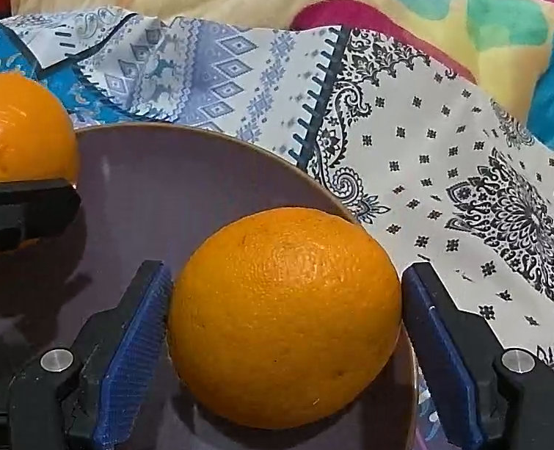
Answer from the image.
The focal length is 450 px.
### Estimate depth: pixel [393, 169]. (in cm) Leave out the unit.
26.1

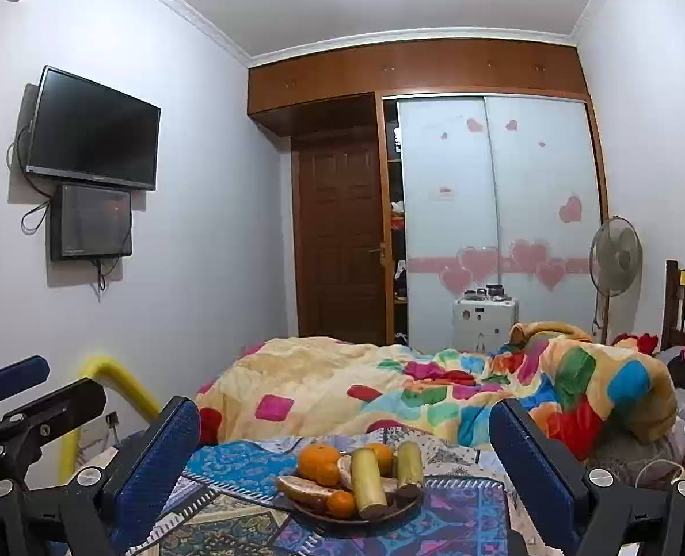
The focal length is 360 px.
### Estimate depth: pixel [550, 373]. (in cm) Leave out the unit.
81.7

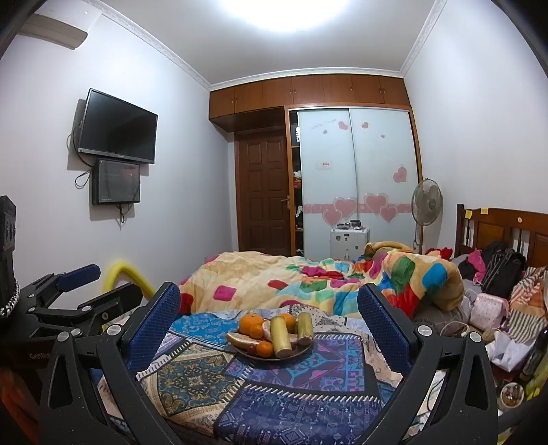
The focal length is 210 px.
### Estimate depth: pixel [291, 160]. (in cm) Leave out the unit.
229.1

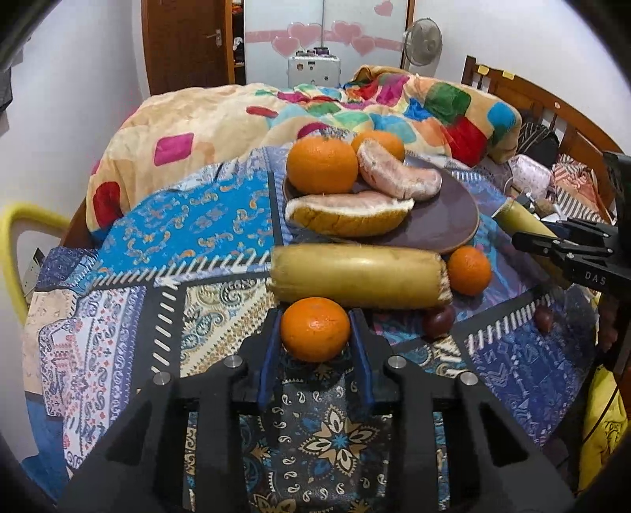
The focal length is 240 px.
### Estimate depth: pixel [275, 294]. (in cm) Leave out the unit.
14.4

